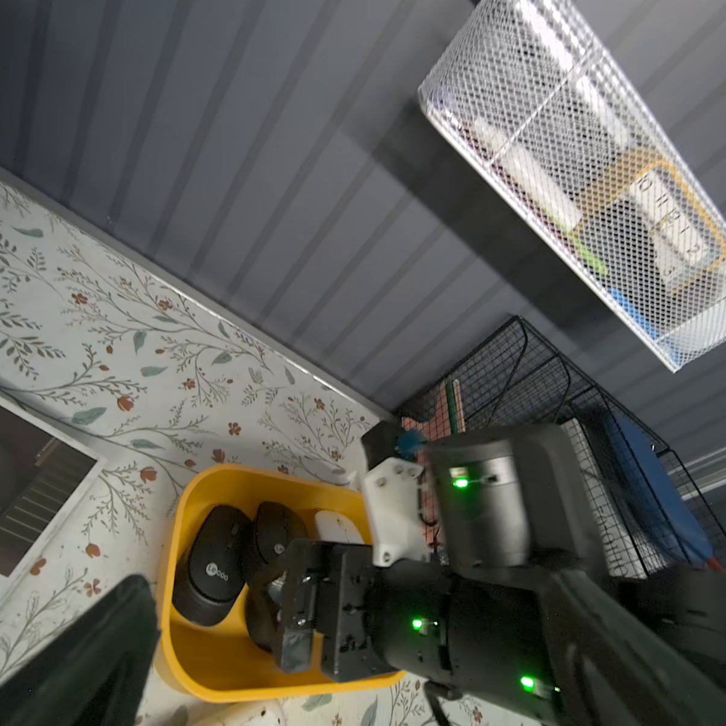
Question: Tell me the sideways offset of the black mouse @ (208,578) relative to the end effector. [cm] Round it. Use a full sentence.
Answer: Seen from the wrist camera, the black mouse @ (208,578) is offset from the fingertips by 11 centimeters left.

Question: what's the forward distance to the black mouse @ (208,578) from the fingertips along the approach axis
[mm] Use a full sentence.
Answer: In the gripper's forward direction, the gap from the tips to the black mouse @ (208,578) measures 164 millimeters.

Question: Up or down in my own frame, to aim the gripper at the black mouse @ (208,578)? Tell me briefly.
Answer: Shift down.

